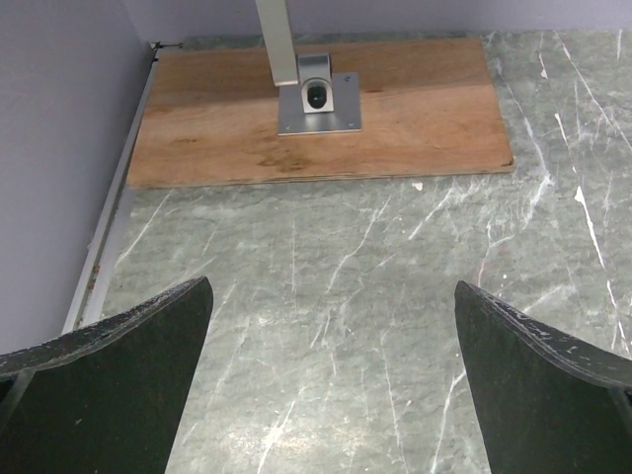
Q1. How big is the depth gap between the surface at [600, 225] and the surface at [411, 403]?
A1. 6.2 centimeters.

